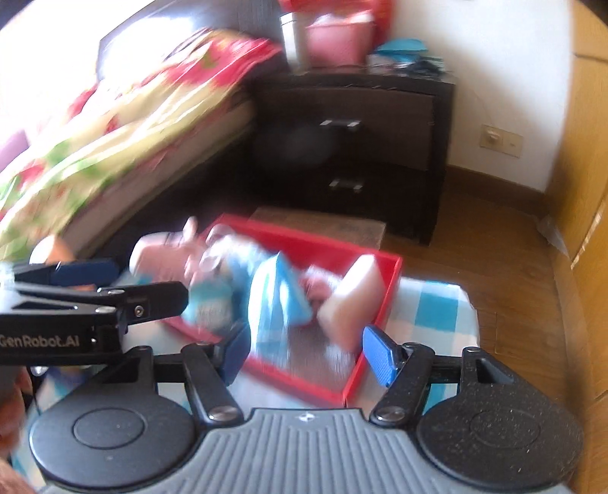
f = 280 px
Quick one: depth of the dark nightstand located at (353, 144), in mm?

686

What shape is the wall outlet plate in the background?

Rectangular

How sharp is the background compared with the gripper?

The background is blurry, while the gripper in the foreground is in sharper focus.

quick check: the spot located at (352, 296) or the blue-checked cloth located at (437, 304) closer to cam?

spot located at (352, 296)

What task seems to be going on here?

Sorting or tidying small household items

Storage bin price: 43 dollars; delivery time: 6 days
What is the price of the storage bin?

43 dollars

